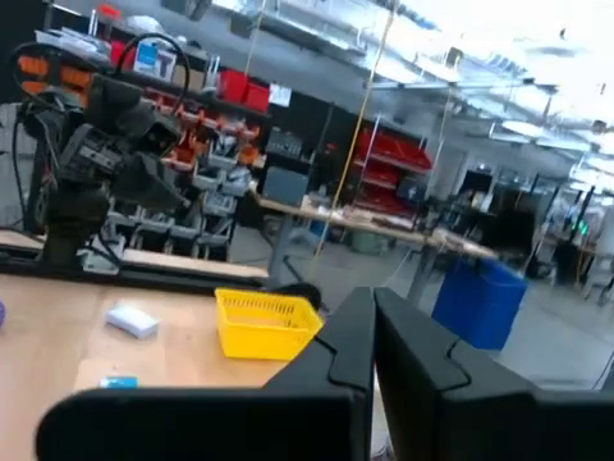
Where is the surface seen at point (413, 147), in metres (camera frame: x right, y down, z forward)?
(1.194, -0.920, 4.563)

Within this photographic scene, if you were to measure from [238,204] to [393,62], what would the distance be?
294.0 centimetres

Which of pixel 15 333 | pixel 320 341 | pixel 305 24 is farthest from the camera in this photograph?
pixel 305 24

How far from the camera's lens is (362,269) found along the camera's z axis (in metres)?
4.085

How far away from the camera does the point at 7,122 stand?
2345 millimetres

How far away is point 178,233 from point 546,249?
433.8 centimetres

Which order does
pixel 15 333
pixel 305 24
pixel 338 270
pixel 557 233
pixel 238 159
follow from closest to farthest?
pixel 15 333
pixel 238 159
pixel 338 270
pixel 305 24
pixel 557 233

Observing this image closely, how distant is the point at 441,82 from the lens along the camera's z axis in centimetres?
451.2

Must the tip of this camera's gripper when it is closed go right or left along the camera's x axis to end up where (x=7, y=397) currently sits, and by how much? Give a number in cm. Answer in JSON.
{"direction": "left", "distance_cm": 30.1}

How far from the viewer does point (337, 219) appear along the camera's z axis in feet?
7.986

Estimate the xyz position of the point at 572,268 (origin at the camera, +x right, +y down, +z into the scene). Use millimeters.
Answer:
(3163, 449, 4730)

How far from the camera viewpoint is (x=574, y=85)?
427.1 centimetres

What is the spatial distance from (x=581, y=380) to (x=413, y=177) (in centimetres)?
253.5

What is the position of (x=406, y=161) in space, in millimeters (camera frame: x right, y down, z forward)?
(1097, -755, 4523)

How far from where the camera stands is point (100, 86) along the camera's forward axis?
1.759 ft

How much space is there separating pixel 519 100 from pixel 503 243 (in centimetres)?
163.6

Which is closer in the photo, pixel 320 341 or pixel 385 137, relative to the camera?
pixel 320 341

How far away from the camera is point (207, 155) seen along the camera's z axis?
7.264ft

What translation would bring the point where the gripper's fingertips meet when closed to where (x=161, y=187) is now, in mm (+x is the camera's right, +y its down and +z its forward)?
(-185, -69, 385)

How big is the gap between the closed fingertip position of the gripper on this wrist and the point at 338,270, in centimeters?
378.8

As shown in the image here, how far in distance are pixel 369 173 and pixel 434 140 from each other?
874 mm

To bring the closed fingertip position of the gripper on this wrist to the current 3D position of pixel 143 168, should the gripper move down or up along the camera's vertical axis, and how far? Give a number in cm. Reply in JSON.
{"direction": "up", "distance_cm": 9.2}

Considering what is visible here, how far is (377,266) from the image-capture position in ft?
14.225

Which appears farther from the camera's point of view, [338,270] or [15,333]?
[338,270]

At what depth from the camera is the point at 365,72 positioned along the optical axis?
443.8 cm

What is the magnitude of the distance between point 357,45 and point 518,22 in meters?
1.578

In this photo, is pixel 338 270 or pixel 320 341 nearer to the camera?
pixel 320 341
